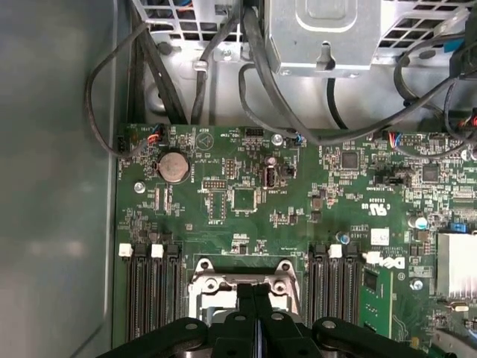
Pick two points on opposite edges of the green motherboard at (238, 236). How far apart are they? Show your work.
Actual size ≈ 22.5 cm
Opposite edges: (116, 235), (437, 239)
Apparent size = √((437 - 116)² + (239 - 235)²) = 321 px
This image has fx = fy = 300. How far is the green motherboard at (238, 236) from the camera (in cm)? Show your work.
Depth = focal length · actual size / apparent size = 300 · 22.5 / 321 = 21.0 cm
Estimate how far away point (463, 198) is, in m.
0.208
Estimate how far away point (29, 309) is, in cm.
12.3
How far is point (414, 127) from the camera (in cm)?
22.0
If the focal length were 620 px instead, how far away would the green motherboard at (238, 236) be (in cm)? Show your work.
Depth = focal length · actual size / apparent size = 620 · 22.5 / 321 = 43.5 cm
